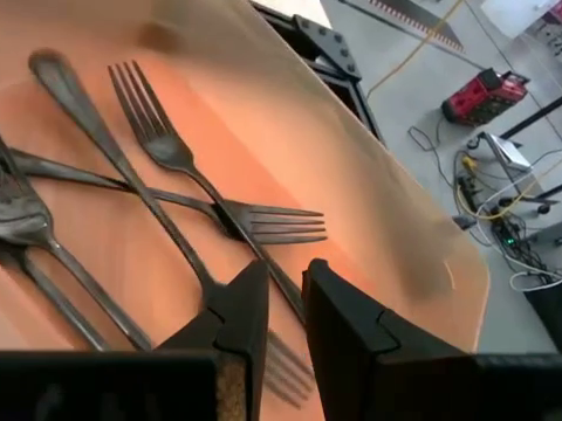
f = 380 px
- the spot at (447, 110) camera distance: 304 cm.
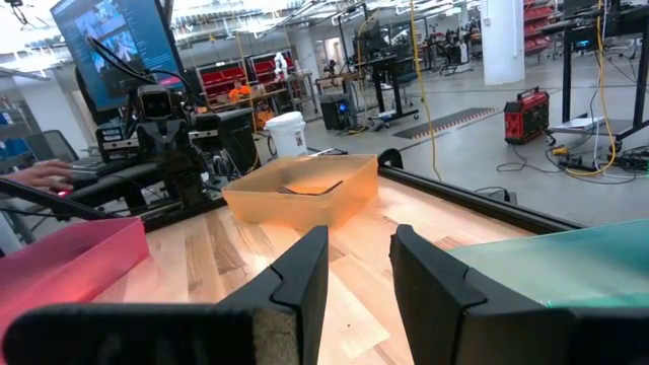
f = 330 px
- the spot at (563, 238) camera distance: 28 cm.
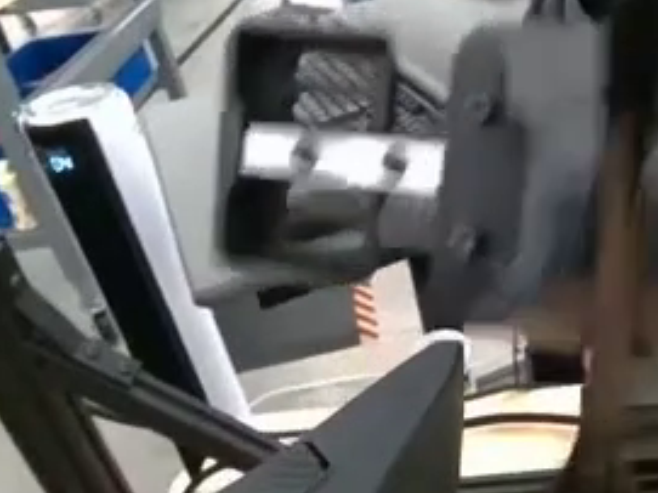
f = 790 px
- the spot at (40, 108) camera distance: 134 cm.
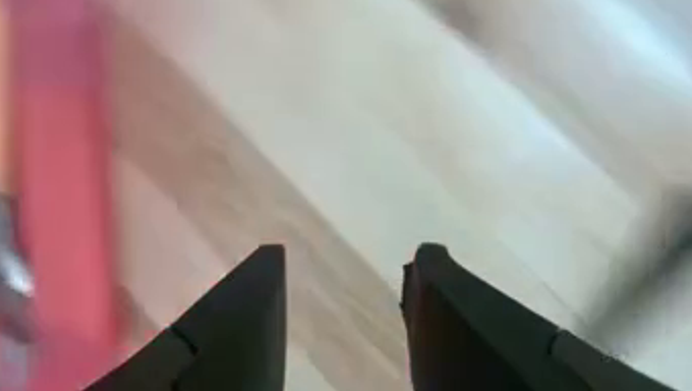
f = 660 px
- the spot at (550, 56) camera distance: 25 cm.
